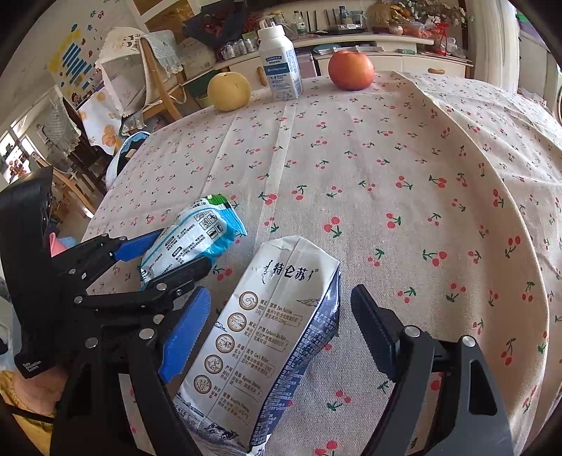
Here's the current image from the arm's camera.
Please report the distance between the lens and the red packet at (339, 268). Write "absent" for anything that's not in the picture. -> absent
